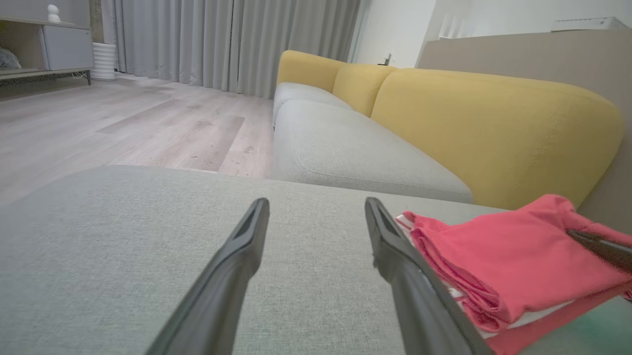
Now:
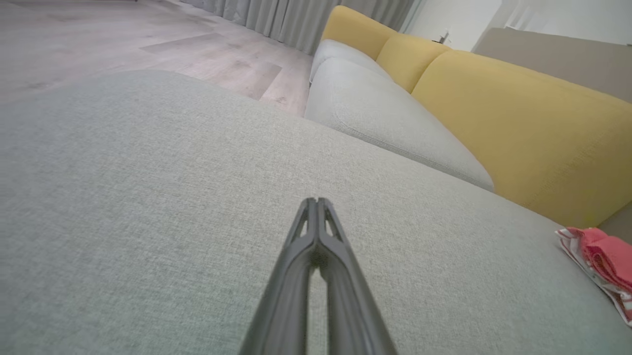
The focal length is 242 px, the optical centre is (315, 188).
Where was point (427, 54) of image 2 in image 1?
[376, 77]
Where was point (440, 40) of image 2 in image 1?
[385, 62]
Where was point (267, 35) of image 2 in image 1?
[226, 90]
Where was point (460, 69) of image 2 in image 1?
[409, 86]
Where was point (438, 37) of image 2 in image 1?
[382, 59]
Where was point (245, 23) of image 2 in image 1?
[202, 83]
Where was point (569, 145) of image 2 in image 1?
[529, 137]
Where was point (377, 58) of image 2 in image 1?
[333, 89]
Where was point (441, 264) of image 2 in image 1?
hidden
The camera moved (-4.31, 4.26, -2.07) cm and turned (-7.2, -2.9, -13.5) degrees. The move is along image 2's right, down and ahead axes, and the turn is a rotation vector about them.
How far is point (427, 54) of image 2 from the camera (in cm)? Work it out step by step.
Match in image 1: (376, 77)
Lens distortion: small
Corrected for the turn = (376, 77) rotated by (7.2, 2.9, 13.5) degrees = (424, 57)
Disparity in x = 424 - 427 = -3 px, too small to triangulate
Estimated depth ≈ 151.2 cm
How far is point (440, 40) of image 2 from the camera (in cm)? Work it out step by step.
Match in image 1: (385, 62)
Lens distortion: small
Corrected for the turn = (385, 62) rotated by (7.2, 2.9, 13.5) degrees = (438, 42)
Disparity in x = 438 - 440 = -2 px, too small to triangulate
Estimated depth ≈ 200.2 cm
